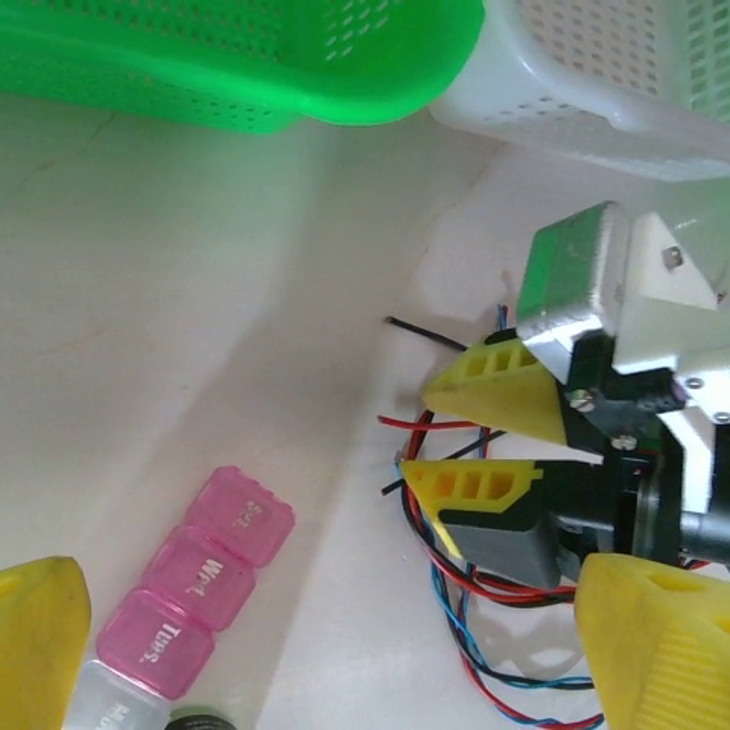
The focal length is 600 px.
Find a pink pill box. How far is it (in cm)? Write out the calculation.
Location: (193, 571)
Edges: (160, 551), (242, 606)
Size in the image = √((242 - 160)² + (606 - 551)²) = 99 px
Physical size ≈ 4.1 cm
Distance = focal length · physical size / size in the image = 600 · 4.1 / 99 = 24.8 cm
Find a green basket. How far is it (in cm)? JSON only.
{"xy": [227, 64], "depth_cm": 17.4}
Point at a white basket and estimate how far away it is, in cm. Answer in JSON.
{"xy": [641, 113], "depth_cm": 23.2}
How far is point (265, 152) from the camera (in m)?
0.284
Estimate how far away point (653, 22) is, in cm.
39.2
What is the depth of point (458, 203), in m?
0.325
